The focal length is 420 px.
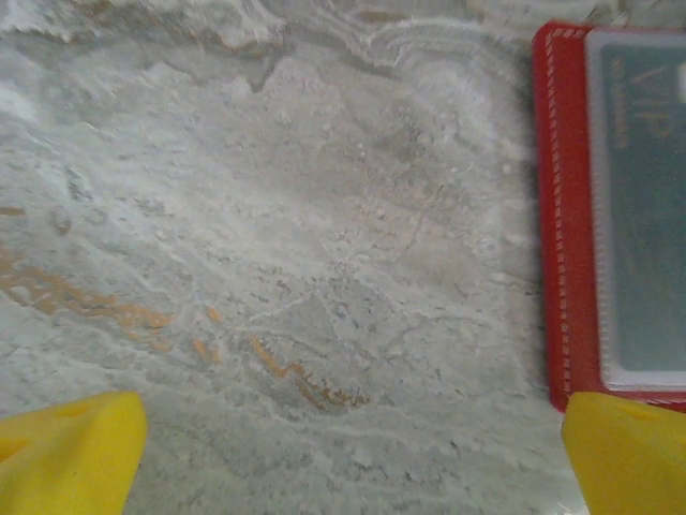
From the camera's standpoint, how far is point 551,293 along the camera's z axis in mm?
107

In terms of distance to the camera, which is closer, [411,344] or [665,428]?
[665,428]

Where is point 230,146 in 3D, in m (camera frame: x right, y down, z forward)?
(-0.032, -0.030, 0.115)

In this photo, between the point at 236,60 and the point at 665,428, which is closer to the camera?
the point at 665,428

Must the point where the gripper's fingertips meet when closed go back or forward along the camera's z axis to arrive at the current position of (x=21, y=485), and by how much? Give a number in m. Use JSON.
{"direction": "back", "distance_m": 0.032}

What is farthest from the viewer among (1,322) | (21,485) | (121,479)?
(1,322)

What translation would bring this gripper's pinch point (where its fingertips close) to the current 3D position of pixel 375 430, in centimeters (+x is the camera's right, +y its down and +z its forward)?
(0.6, 0.9, 1.3)

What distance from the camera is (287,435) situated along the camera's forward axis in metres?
0.10

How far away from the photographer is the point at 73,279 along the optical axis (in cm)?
10.9

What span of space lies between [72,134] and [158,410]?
0.08 meters

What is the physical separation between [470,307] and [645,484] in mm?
52

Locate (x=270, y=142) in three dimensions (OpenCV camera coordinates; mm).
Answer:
(-21, -32, 115)

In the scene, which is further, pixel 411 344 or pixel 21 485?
pixel 411 344

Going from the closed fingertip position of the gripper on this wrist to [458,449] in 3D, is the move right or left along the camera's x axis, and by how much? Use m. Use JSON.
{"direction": "right", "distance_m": 0.027}

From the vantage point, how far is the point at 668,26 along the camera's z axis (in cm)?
12.4

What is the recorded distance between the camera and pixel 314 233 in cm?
11.2

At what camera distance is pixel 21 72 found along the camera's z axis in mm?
116

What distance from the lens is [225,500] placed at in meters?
0.10

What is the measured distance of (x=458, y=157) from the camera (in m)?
0.12

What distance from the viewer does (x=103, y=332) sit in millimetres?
107

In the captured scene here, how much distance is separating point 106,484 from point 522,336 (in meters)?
0.10

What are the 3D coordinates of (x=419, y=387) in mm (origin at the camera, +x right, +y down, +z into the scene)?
(18, 33, 108)

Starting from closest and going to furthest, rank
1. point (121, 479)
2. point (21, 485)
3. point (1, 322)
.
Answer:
point (21, 485) → point (121, 479) → point (1, 322)

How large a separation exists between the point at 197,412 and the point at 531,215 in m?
0.10

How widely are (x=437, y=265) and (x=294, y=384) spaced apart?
0.159ft

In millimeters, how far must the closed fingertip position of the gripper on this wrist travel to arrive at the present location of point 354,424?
15
